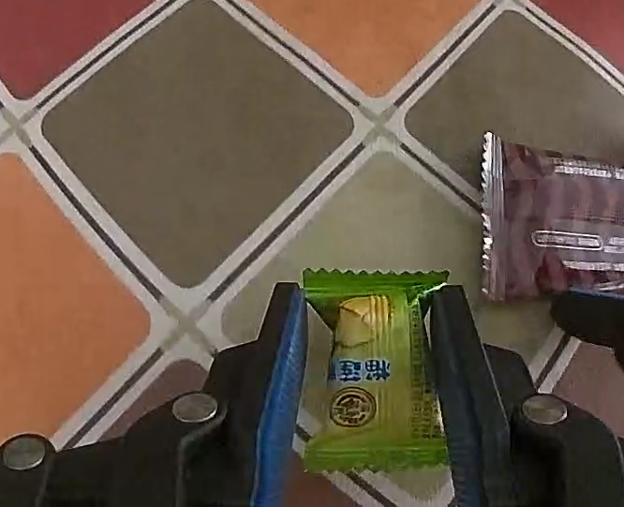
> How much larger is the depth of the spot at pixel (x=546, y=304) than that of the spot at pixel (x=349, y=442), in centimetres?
3.0 centimetres.
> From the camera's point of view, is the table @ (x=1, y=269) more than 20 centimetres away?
No.
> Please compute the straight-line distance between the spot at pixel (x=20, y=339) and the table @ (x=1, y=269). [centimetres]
1.9 centimetres.
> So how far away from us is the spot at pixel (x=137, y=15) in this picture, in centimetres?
16.3 centimetres.
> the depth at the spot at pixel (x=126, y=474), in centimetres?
7.0 centimetres.
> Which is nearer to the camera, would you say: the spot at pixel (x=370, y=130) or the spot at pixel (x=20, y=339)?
The spot at pixel (x=20, y=339).
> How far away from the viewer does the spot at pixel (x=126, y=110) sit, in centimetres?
15.2 centimetres.
